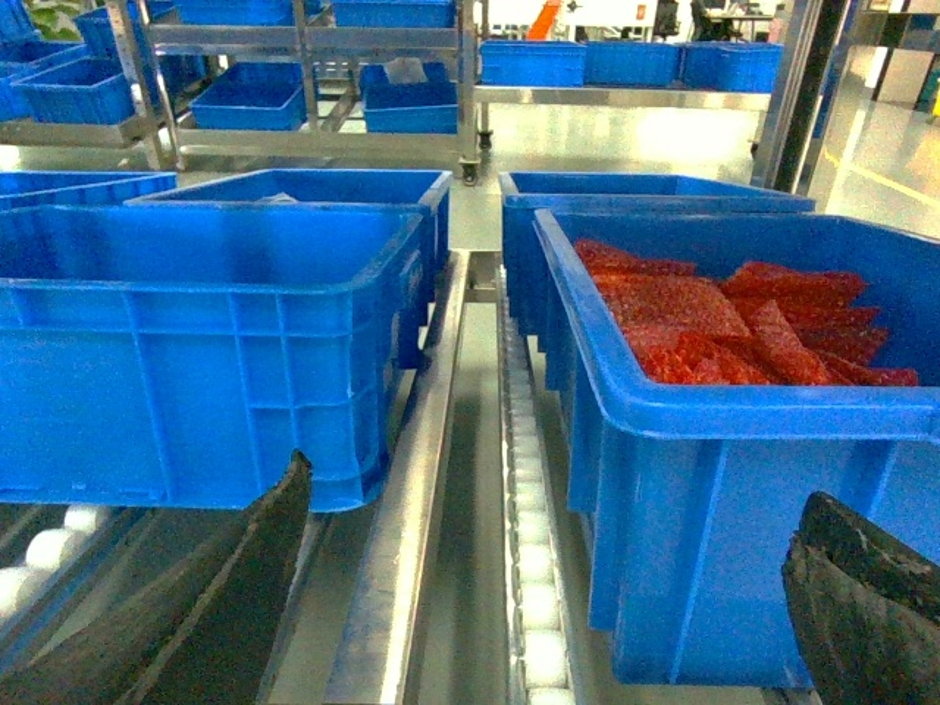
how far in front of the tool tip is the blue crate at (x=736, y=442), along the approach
102 millimeters forward.
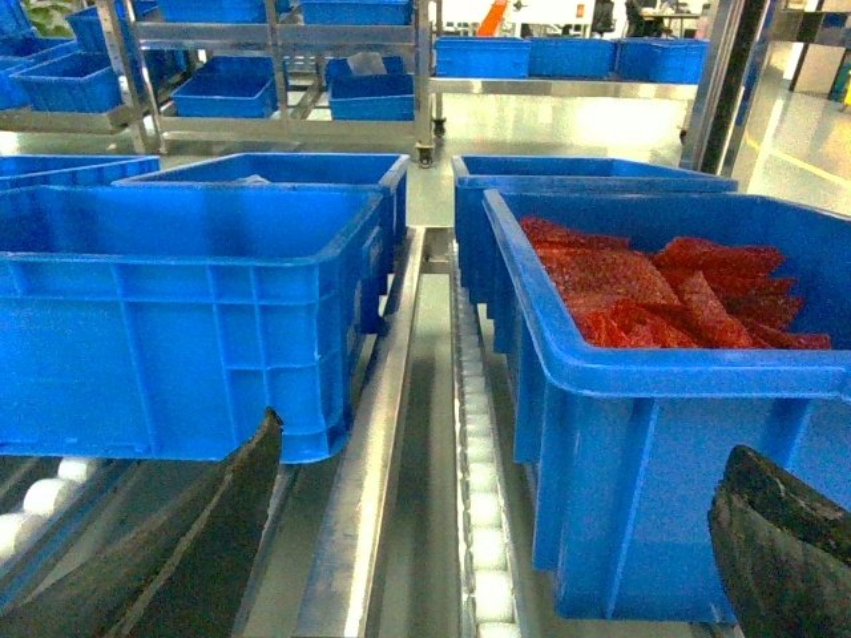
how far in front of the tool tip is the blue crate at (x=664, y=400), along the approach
102 millimeters forward.
